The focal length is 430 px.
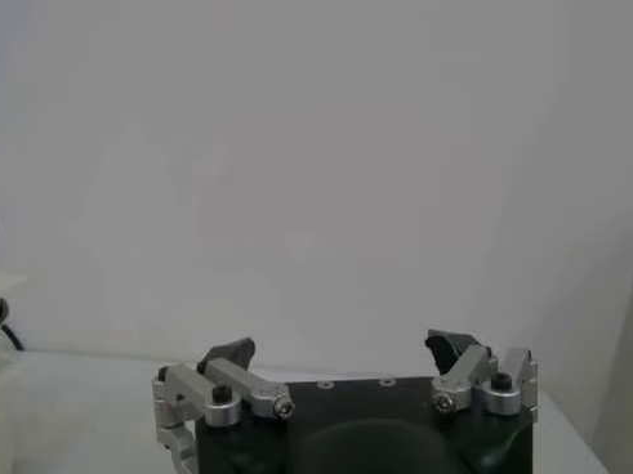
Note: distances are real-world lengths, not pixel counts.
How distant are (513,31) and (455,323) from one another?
1.135ft

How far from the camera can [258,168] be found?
527 millimetres

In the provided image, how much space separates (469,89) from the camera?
478 mm

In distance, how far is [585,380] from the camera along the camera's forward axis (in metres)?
0.534

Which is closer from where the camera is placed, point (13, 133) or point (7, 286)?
point (7, 286)

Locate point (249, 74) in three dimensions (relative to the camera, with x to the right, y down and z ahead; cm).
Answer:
(-7.9, -19.3, 50.5)

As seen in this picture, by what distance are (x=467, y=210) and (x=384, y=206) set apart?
98 millimetres

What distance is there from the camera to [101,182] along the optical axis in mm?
556

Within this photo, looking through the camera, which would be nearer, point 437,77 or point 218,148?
point 437,77

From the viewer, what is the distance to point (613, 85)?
0.460 meters

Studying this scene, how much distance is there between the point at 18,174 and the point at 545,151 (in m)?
0.666

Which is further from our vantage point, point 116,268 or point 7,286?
point 116,268

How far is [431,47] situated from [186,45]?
0.285 m

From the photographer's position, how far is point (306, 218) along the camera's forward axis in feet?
1.750

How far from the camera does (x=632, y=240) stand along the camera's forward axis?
0.490m

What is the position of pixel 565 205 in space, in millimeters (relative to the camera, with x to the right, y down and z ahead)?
(291, -37, 493)

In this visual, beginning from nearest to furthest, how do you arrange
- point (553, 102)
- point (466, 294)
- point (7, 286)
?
point (7, 286) < point (553, 102) < point (466, 294)

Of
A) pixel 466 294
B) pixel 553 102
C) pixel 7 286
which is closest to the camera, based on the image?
pixel 7 286

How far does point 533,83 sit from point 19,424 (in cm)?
66.6

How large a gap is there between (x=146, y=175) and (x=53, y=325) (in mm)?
265

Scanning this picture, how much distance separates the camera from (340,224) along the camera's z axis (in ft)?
1.738

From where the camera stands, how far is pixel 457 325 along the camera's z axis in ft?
1.772

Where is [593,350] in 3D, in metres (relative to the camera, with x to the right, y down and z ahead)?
(0.348, 0.143, 0.524)
